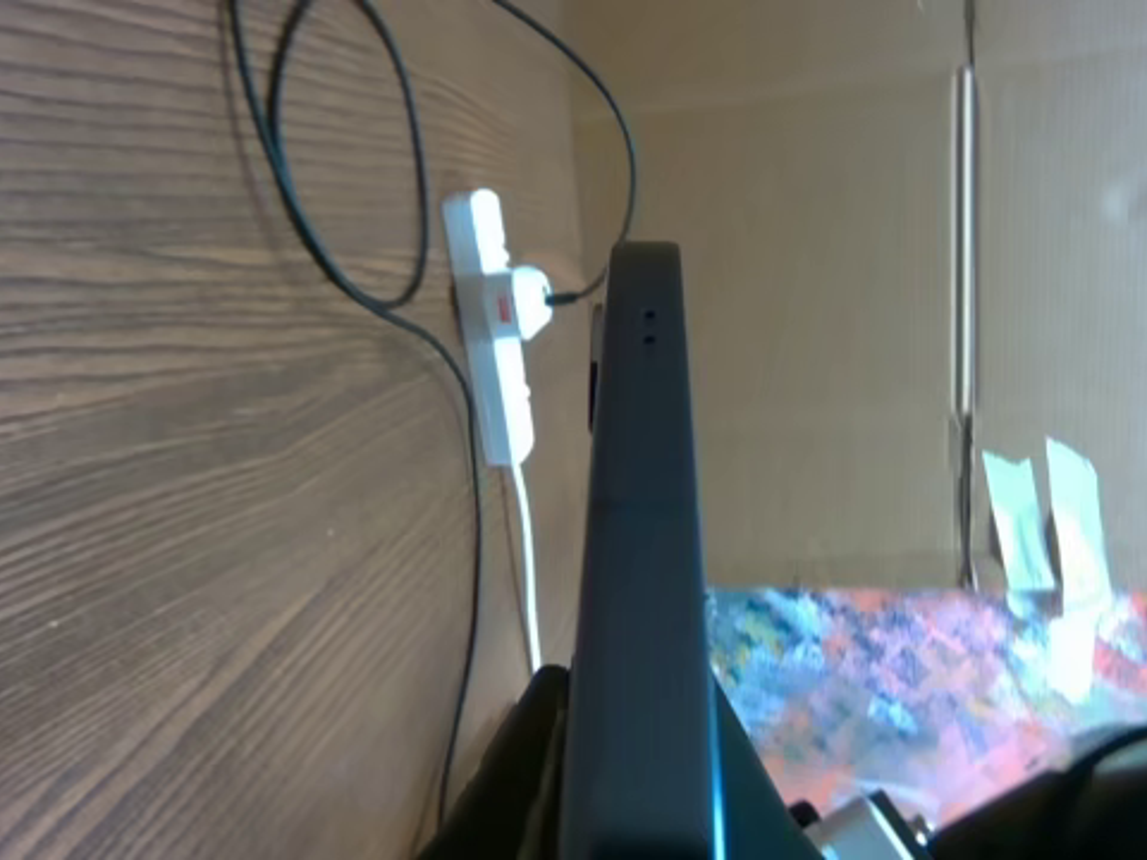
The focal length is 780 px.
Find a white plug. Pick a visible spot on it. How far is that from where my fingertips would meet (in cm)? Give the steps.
Where the fingertips would meet: at (586, 706), depth ≈ 9.5 cm
White plug: at (500, 295), depth ≈ 55.3 cm
Forward = object depth - fingertip depth = 55.3 - 9.5 = 45.8 cm
Right of the fingertips ≈ -6.6 cm
Down from the fingertips ≈ -13.1 cm
Distance = √(forward² + right² + down²) = √(45.8² + (-6.6)² + (-13.1)²) = 48.1 cm
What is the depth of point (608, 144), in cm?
94.3
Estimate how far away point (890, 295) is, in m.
0.917
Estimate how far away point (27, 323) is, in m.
0.240
